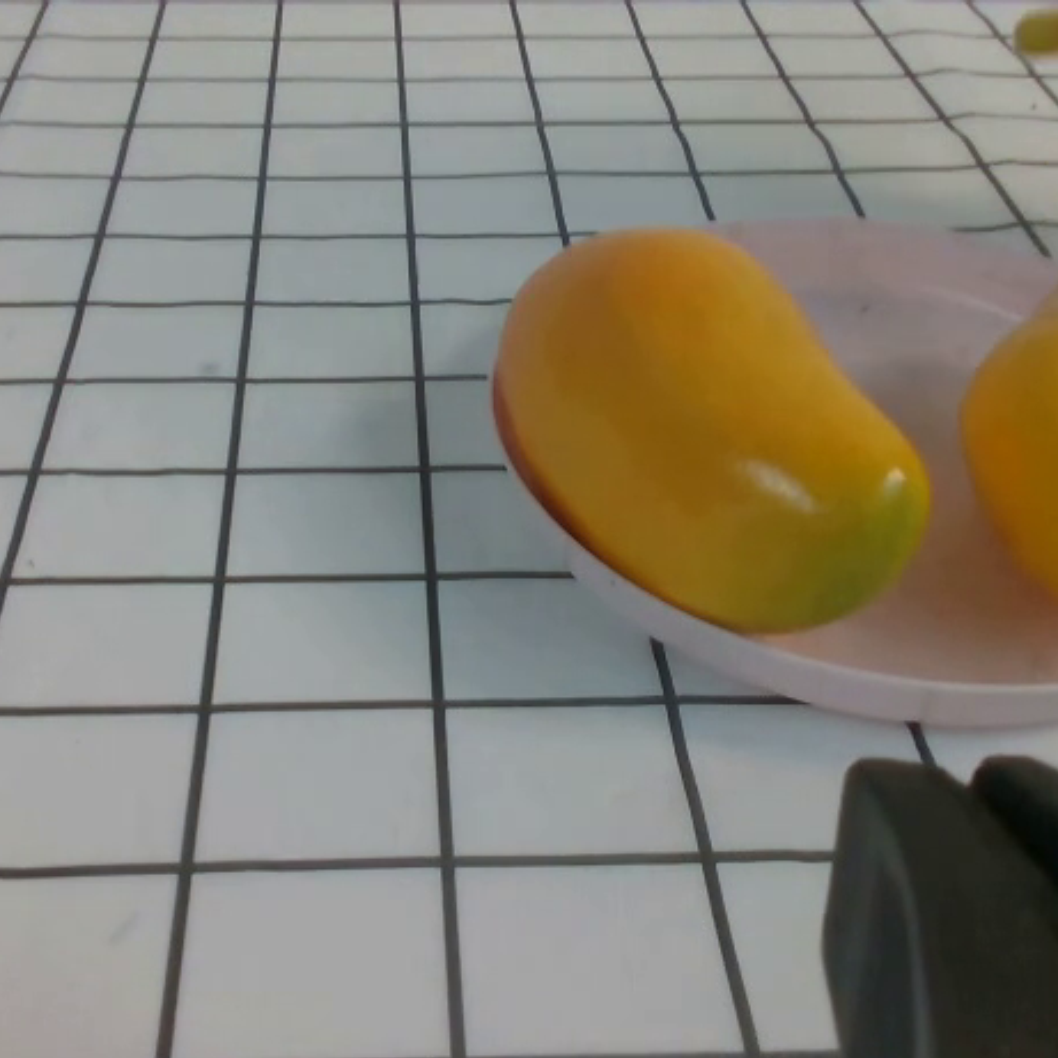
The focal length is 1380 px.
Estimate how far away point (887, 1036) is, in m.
0.07
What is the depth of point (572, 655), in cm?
29.8
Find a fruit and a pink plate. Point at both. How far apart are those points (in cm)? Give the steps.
Fruit: at (682, 418), depth ~ 26.7 cm
Pink plate: at (962, 643), depth ~ 29.7 cm
Gap in the image plane ~ 7.9 cm
Depth gap = 29.7 - 26.7 = 3.0 cm
Straight-line distance = sqrt(gap in the image plane**2 + depth gap**2) = sqrt(7.9**2 + 3.0**2) = 8.5 cm
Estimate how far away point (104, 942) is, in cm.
24.6
